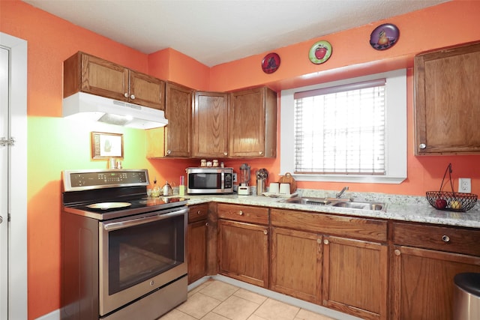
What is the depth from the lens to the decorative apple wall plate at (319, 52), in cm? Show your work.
Edge pixels: (320, 40), (320, 64)
Real size across the view ≈ 23.3 cm
Apparent size = 64 − 40 = 24 px
Focal length ≈ 250 px
Distance from the camera = focal length × real size ÷ apparent size = 250 × 23.3 ÷ 24 = 242.7 cm
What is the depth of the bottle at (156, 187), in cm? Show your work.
Edge pixels: (156, 178), (152, 196)
Real size across the view ≈ 19.4 cm
Apparent size = √((156 − 152)² + (196 − 178)²) = 18 px
Distance from the camera = focal length × real size ÷ apparent size = 250 × 19.4 ÷ 18 = 269.4 cm
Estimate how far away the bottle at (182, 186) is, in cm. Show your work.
Edge pixels: (182, 175), (181, 196)
Real size across the view ≈ 25.0 cm
Apparent size = √((182 − 181)² + (196 − 175)²) = 21 px
Distance from the camera = focal length × real size ÷ apparent size = 250 × 25.0 ÷ 21 = 297.6 cm
